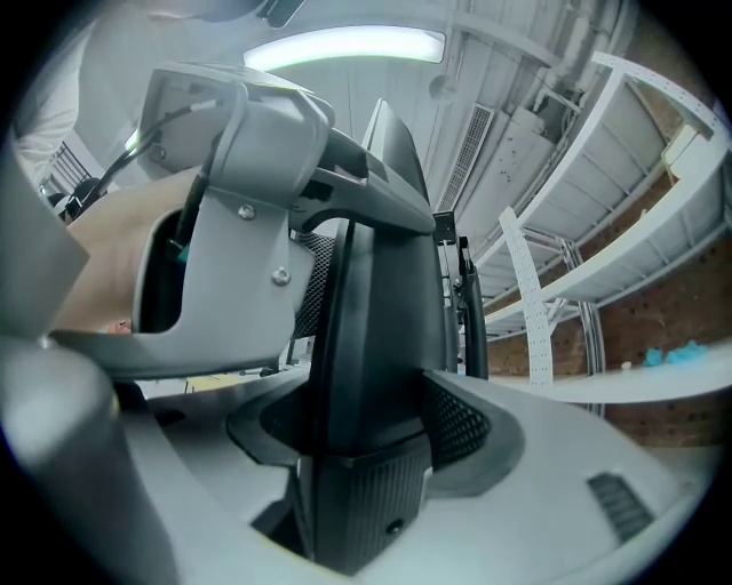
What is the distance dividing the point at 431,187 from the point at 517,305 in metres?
1.501

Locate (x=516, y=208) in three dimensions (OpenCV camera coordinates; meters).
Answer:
(1.343, -0.760, 1.222)

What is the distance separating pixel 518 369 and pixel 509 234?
1243mm

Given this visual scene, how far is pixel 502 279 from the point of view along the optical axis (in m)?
1.273

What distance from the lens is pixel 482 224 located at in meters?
1.573

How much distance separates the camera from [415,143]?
4.043ft

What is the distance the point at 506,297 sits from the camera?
152.0cm

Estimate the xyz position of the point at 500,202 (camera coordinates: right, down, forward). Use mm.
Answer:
(1199, -815, 1274)

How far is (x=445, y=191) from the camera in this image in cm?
143.3

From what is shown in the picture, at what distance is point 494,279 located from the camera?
130.2 centimetres

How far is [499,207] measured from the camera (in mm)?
1326

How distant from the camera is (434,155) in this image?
1310 mm

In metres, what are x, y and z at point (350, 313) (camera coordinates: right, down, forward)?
(-0.009, 0.011, 0.080)

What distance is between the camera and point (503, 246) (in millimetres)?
881
